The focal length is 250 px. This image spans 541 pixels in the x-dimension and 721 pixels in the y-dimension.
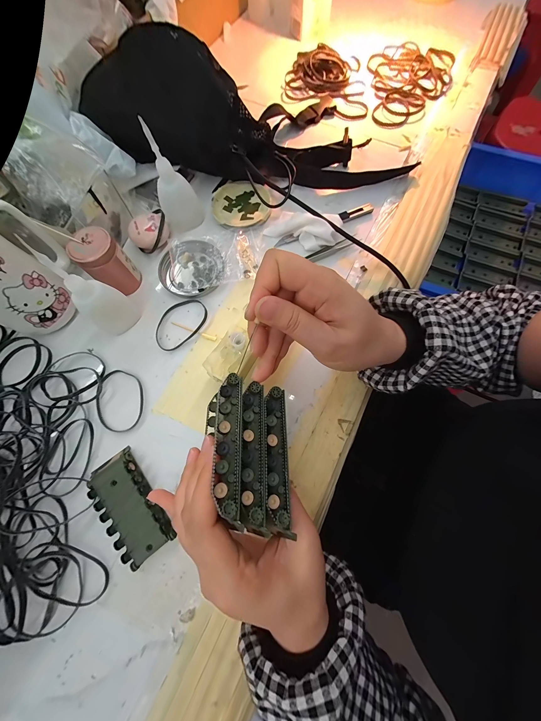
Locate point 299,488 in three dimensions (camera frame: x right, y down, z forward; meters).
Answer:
(0.028, 0.124, 0.239)

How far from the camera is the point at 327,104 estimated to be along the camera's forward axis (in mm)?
384

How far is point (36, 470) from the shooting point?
242 millimetres

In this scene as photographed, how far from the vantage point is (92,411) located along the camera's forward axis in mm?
260

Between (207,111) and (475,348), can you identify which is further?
(207,111)

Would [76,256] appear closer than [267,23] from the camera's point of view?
Yes

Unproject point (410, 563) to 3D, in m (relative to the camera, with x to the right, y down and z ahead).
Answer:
(0.192, 0.278, 0.339)

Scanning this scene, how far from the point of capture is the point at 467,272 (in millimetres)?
485

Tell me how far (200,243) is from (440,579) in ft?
1.750

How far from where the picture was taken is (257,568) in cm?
14.7

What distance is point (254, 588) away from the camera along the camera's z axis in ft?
0.456

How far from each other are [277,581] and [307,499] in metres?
0.094

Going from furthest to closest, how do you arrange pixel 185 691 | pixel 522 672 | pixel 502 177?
pixel 502 177, pixel 522 672, pixel 185 691

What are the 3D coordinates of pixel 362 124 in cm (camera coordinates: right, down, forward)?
(14.5, -37.1, 38.8)

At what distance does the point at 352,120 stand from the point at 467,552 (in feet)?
2.139

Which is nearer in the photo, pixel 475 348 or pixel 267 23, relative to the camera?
pixel 475 348

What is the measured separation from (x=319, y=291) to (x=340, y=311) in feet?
0.063

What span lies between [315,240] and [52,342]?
33.5cm

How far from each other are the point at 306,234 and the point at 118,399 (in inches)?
11.44

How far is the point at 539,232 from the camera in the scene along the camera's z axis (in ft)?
1.661

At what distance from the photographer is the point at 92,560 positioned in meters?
0.223

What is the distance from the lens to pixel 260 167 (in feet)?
1.074

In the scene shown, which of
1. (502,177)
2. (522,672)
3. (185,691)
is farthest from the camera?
(502,177)
